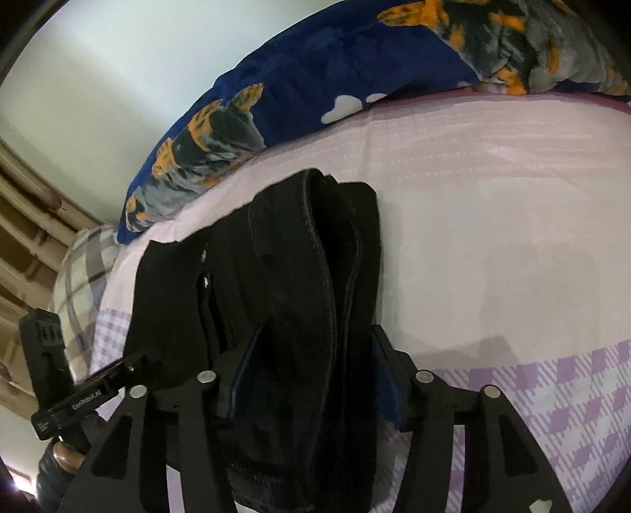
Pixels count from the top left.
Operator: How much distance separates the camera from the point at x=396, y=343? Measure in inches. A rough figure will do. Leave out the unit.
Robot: 5
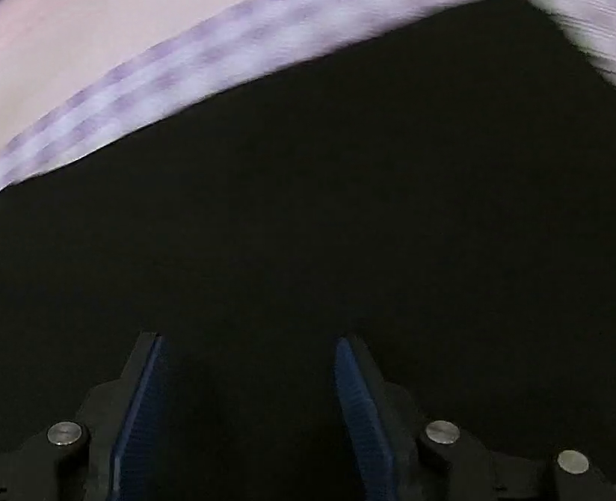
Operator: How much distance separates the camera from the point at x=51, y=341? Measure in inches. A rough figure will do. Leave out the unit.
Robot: 6
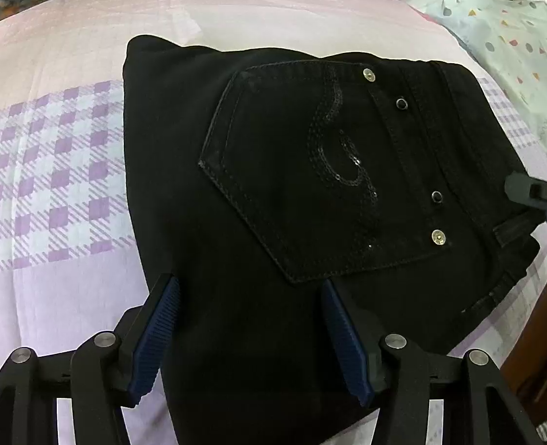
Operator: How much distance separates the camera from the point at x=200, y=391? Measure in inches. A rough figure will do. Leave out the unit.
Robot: 4
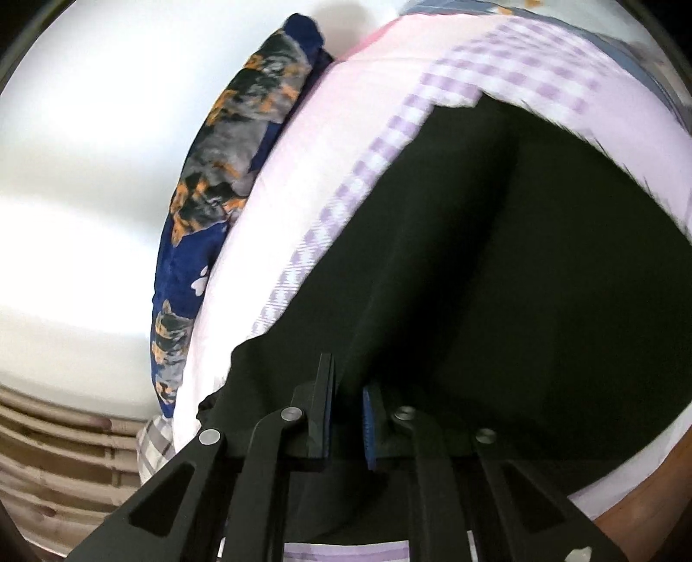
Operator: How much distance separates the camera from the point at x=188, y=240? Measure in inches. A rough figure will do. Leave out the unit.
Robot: 16
